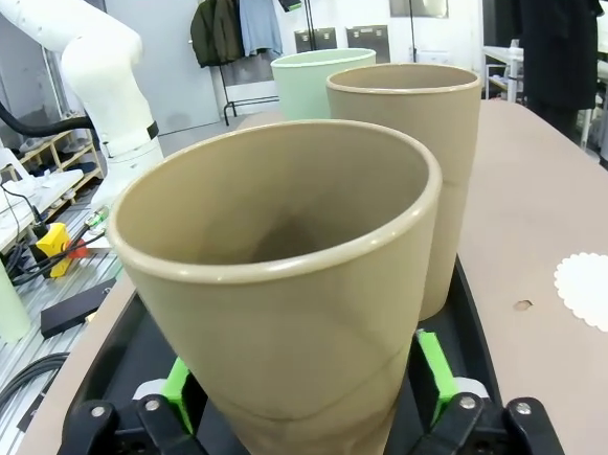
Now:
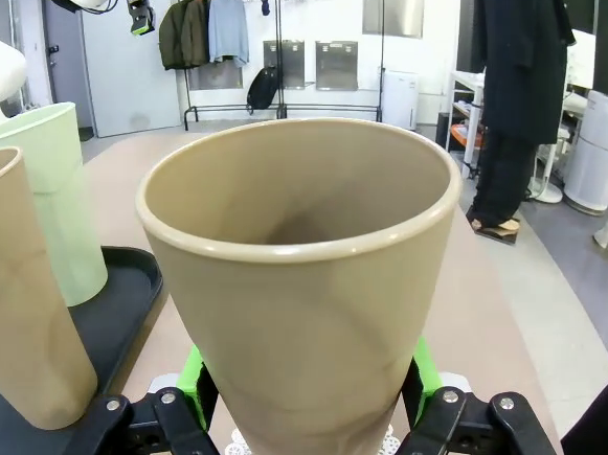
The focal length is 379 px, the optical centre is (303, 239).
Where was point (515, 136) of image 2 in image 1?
[558, 103]
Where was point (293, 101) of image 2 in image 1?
hidden
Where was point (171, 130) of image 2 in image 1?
[210, 127]
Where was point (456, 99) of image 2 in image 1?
[491, 74]
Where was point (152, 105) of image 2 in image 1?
[189, 103]
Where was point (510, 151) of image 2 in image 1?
[554, 118]
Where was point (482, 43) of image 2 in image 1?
[516, 18]
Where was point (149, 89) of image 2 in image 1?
[184, 88]
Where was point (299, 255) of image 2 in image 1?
moved
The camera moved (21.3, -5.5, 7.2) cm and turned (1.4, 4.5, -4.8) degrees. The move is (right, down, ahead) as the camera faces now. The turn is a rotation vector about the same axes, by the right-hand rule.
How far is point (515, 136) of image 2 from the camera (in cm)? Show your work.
Match in image 1: (558, 103)
Lens distortion: too large to triangulate
Estimated depth ≈ 161.8 cm
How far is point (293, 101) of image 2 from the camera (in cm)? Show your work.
Match in image 1: hidden, so can't triangulate
Estimated depth ≈ 376.9 cm
